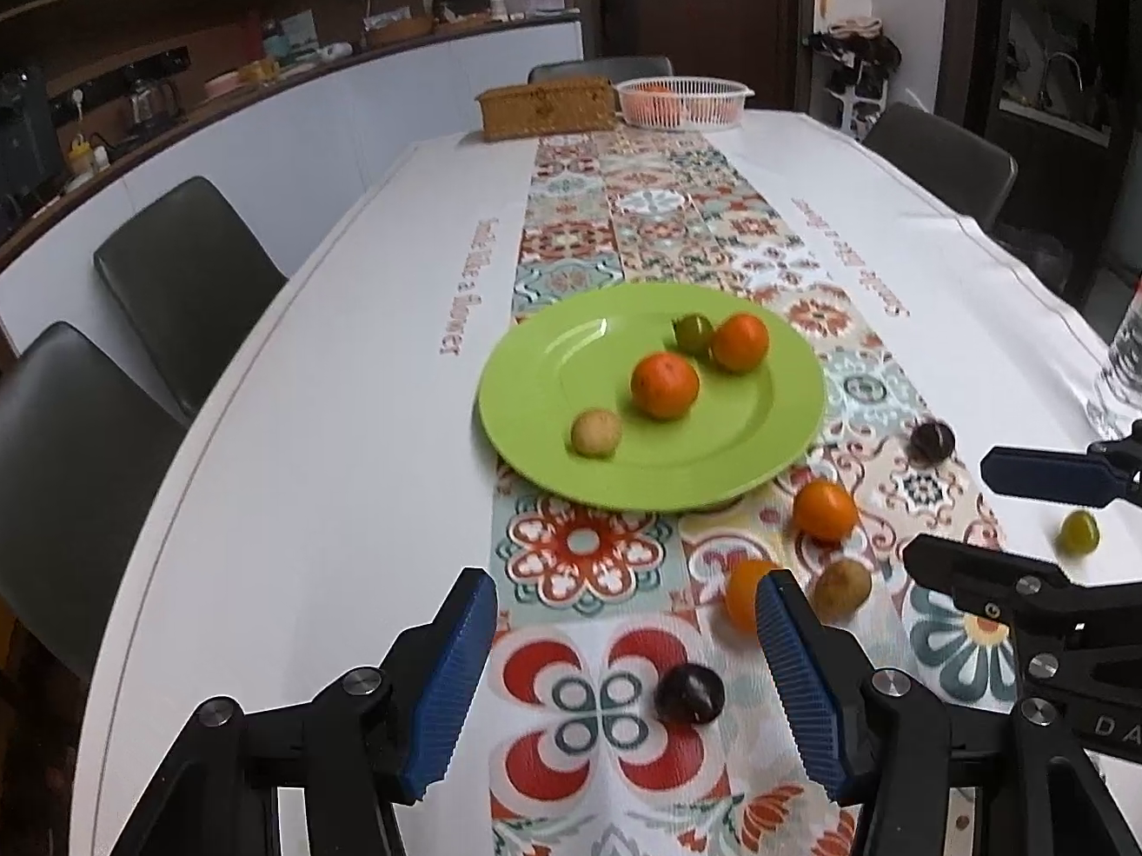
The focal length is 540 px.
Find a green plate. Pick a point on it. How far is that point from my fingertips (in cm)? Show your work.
Where the fingertips would meet: at (625, 582), depth ≈ 13.1 cm
Green plate: at (546, 366), depth ≈ 36.1 cm
Forward = object depth − fingertip depth = 36.1 − 13.1 = 23.0 cm
Right of the fingertips ≈ -5.4 cm
Down from the fingertips ≈ -8.7 cm
Total distance = √(forward² + right² + down²) = √(23.0² + (-5.4)² + (-8.7)²) = 25.2 cm
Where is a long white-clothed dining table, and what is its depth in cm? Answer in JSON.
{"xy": [302, 479], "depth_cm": 31.4}
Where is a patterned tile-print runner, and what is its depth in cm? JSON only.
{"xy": [633, 218], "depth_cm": 55.9}
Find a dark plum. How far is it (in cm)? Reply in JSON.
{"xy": [689, 693], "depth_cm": 19.6}
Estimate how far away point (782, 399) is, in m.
0.32
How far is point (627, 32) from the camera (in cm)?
180.3
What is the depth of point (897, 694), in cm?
7.2
